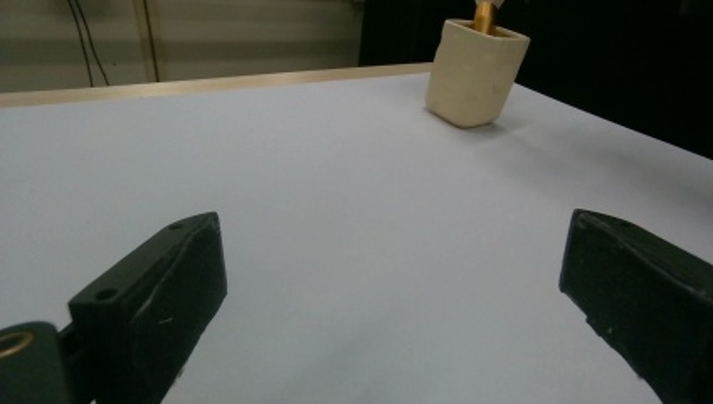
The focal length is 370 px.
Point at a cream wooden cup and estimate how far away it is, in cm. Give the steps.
Position in the image: (478, 58)
Opposite edges: (460, 125), (485, 36)
Span in the image = √((485 − 460)² + (125 − 36)²) = 92 px
True span ≈ 10.1 cm
Distance = focal length × true span / span in the image = 370 × 10.1 / 92 = 40.6 cm
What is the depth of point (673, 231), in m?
0.34
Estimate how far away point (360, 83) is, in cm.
53.0
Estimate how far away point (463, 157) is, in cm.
39.1
